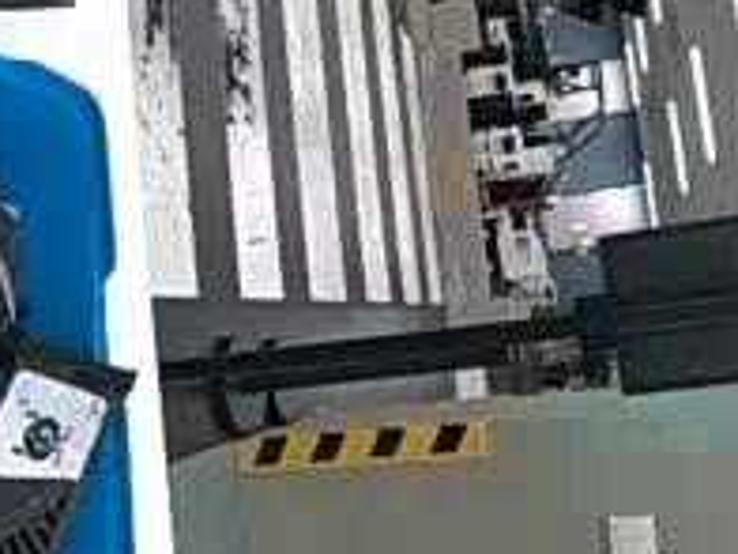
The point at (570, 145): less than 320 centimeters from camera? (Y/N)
N
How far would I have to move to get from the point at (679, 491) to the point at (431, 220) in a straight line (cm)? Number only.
446.9
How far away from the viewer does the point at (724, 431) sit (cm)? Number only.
225.8
